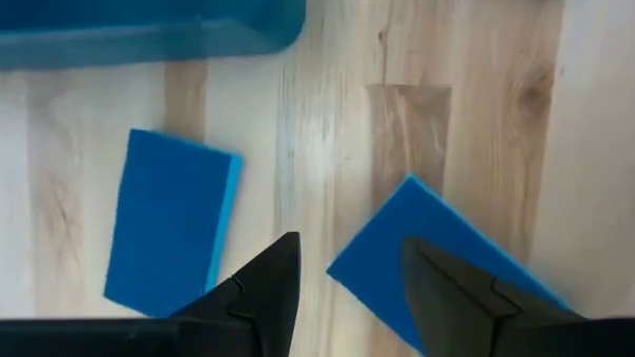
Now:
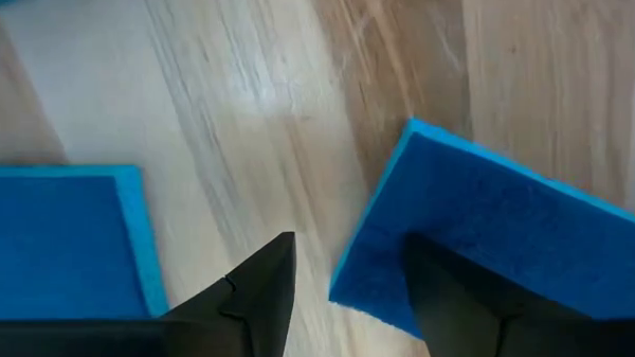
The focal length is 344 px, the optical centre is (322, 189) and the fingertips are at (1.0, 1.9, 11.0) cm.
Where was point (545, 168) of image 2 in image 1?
[481, 228]
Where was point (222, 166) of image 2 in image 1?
[290, 174]
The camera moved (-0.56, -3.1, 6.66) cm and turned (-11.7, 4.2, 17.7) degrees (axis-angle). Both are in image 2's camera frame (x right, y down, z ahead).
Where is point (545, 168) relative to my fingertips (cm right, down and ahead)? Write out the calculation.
In image 1: (481, 228)
Lens distortion: small
Without the rotation = (481, 228) rotated by (11.7, -4.2, -17.7) degrees = (447, 113)
Disparity in x = 447 - 545 = -98 px
Pixels from centre = 447 - 322 = 125 px
Depth = (focal length · move right - pixels from centre · move ahead) / disparity = (344 · (-0.56) - 125 · 6.66) / (-98) = (-192.64 - 832.5) / (-98) = -1025.14 / (-98) = 10.5 cm
Right of the camera = (x - centre x) · depth / focal length = (545 - 322) · 10.5 / 344 = 6.8 cm
Down from the camera = (y - centre y) · depth / focal length = (168 - 189) · 10.5 / 344 = -0.6 cm
From the fingertips = (right, down, depth) - fingertips = (6.8, -0.6, 10.5) - (1.0, 1.9, 11.0) = (5.8, -2.5, -0.5) cm
Between the fingers? no
